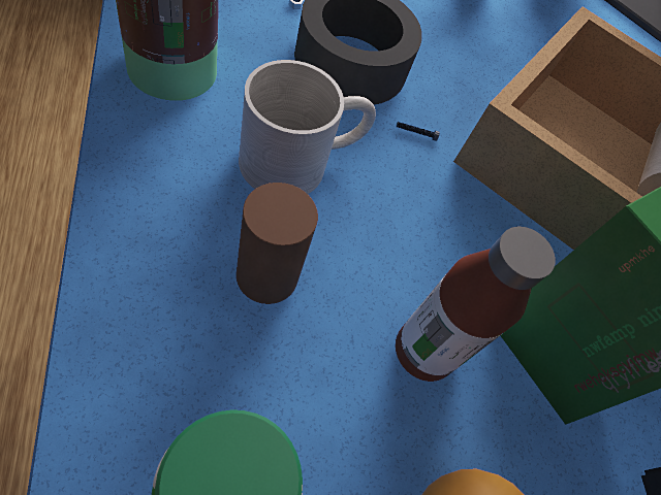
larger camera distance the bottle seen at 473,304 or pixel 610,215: pixel 610,215
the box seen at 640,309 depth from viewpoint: 296 millimetres
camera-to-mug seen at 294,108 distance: 443 millimetres
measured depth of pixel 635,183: 525 millimetres
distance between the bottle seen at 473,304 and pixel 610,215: 205 millimetres
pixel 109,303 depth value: 367 millimetres
